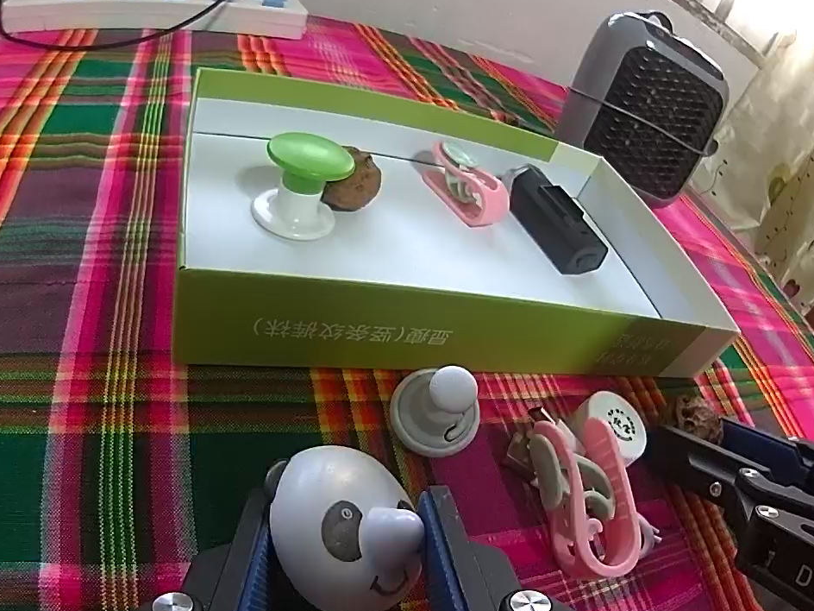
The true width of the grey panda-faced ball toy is 3.1 cm.
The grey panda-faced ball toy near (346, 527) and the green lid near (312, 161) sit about 12.9 cm from each other.
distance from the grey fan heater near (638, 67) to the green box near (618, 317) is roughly 22.8 cm
